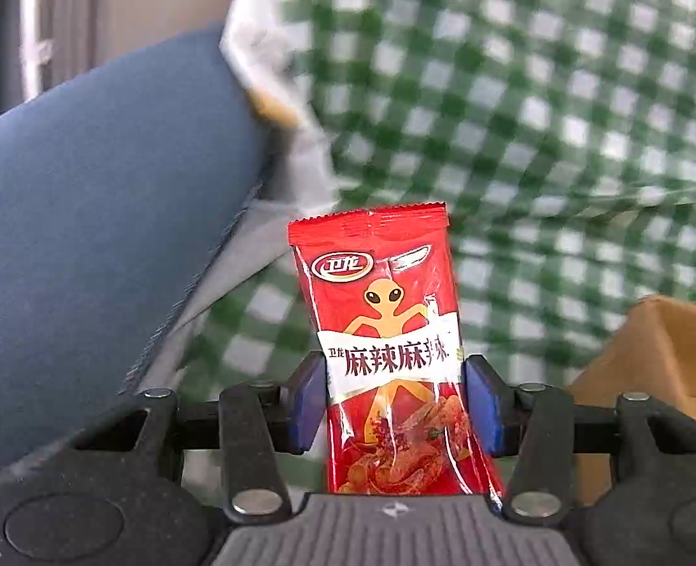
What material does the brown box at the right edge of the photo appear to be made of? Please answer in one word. Cardboard
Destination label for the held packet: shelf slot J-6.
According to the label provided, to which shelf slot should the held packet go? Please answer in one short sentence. The held packet should go to shelf slot J-6.
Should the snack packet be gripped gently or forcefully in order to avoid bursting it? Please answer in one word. Gently
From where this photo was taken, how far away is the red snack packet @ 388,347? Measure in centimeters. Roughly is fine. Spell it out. sixteen centimetres
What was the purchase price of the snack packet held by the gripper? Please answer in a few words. Cannot tell from the photo.
